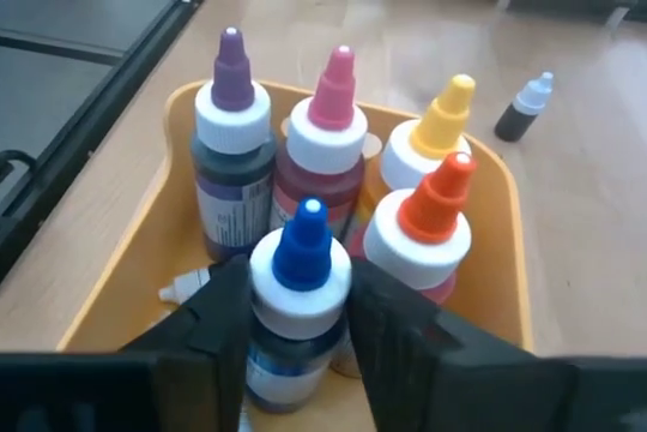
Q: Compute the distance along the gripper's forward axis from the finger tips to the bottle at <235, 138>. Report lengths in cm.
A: approximately 3.9 cm
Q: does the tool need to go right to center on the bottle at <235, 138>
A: no
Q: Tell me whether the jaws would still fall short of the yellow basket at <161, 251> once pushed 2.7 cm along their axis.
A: yes
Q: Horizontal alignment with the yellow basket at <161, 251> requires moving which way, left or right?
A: left
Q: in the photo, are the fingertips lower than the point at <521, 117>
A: yes
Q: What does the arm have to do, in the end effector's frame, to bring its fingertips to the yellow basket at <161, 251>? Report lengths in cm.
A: left: 5.9 cm, down: 2.1 cm and forward: 6.4 cm
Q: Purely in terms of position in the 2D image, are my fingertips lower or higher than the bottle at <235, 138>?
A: lower
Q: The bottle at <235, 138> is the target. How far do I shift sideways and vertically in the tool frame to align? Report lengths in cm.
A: left: 2.2 cm and up: 3.3 cm
